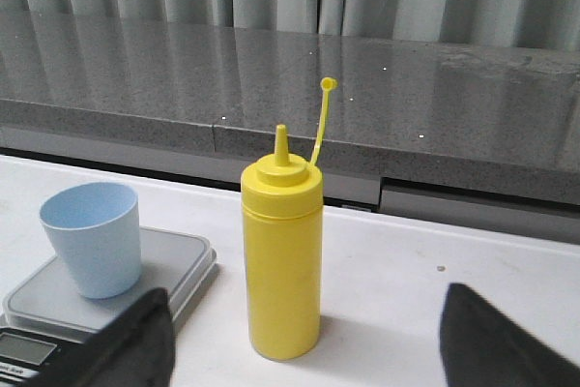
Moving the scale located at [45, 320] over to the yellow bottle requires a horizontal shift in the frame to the right.
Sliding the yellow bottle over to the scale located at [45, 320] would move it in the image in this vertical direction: down.
